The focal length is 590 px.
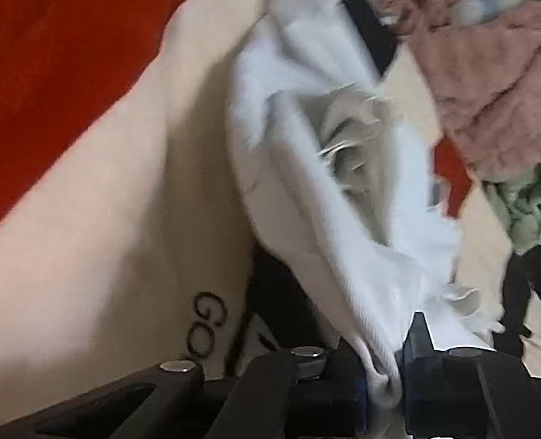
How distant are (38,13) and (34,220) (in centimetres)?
8.7

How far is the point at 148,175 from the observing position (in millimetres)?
244

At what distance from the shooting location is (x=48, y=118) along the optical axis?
213 millimetres

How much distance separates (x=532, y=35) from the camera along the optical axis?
3.593 ft

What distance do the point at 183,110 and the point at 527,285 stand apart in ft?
2.154

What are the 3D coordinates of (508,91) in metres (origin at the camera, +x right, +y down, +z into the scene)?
(0.493, -0.269, 1.167)

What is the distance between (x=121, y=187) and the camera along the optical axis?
0.229 m

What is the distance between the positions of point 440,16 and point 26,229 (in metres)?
1.134

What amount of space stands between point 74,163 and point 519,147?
1.234m

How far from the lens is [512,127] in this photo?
3.995 ft

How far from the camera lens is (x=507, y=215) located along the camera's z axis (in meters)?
1.413

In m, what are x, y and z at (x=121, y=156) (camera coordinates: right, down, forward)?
(-0.060, -0.024, 0.234)

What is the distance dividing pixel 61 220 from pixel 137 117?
0.223 feet

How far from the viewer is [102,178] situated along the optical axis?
0.727 ft

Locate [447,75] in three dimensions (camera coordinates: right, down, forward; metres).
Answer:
(0.339, -0.279, 1.103)

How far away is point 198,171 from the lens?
0.270 metres

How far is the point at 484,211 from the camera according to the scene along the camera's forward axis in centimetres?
72.7
